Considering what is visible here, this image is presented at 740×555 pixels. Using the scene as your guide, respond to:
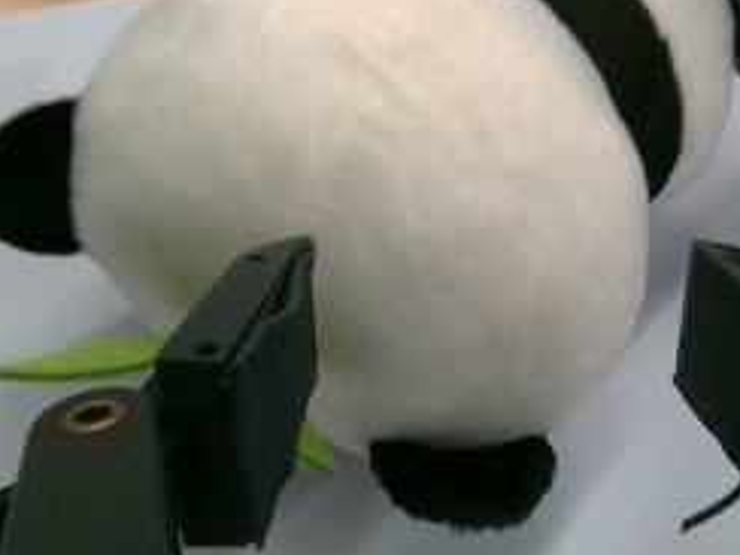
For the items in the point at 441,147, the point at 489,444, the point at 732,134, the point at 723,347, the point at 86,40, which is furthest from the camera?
the point at 732,134

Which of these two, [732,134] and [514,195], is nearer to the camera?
[514,195]

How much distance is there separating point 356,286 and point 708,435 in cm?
15.5

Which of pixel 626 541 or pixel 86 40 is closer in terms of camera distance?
pixel 626 541

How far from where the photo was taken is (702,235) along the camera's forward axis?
0.29 m

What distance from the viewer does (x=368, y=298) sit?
12.5 centimetres

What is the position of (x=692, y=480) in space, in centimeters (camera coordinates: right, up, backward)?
(10.2, -6.4, -20.0)

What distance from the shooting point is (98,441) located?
0.07 meters

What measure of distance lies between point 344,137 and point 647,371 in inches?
6.33

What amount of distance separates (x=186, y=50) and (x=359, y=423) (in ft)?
0.27

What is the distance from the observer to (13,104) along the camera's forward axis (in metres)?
0.25

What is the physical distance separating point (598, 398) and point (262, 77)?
0.508ft

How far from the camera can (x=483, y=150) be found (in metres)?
0.12

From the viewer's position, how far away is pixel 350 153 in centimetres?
11.7

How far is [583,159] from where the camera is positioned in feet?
0.41

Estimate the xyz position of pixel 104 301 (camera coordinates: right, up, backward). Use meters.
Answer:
(-0.078, -0.007, -0.205)

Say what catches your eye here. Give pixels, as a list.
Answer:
- green felt leaf [80, 356]

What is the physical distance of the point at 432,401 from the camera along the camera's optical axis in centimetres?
13.3
